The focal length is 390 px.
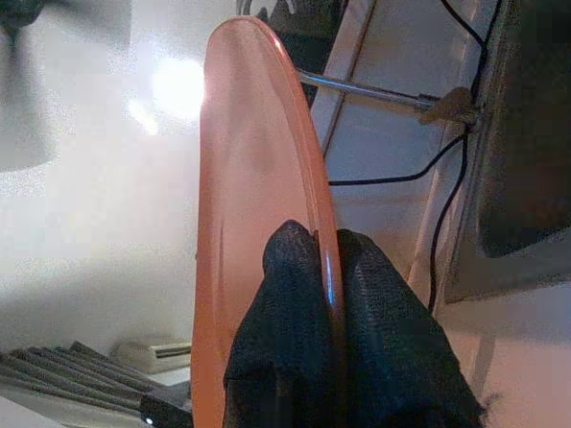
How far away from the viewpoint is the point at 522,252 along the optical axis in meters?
0.262

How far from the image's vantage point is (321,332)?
0.209 ft

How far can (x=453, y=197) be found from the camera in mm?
535

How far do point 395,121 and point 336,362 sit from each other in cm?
59.0

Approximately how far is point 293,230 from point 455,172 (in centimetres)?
52.0

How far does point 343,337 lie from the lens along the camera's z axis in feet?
0.220

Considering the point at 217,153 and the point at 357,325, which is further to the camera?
the point at 217,153

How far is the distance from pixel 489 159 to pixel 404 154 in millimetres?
143

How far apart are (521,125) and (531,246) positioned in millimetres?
283

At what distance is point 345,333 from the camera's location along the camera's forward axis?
0.068m

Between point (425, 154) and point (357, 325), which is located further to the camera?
point (425, 154)

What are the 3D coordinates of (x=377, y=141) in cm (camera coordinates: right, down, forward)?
(14.2, -11.2, 59.8)

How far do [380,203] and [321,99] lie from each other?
0.613ft

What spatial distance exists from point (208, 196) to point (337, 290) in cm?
19.8

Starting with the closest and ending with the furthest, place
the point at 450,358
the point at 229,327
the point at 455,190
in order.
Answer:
1. the point at 450,358
2. the point at 229,327
3. the point at 455,190

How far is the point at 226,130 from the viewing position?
8.67 inches

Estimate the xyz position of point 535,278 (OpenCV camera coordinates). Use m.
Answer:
(0.150, 0.039, 0.230)

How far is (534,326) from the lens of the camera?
217 mm

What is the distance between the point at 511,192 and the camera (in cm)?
44.1

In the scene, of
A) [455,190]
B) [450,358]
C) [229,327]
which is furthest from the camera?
[455,190]

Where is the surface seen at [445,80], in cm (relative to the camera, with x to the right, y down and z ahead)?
(25.5, -21.4, 61.2)

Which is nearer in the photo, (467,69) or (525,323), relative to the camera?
(525,323)

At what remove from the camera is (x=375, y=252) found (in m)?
0.077
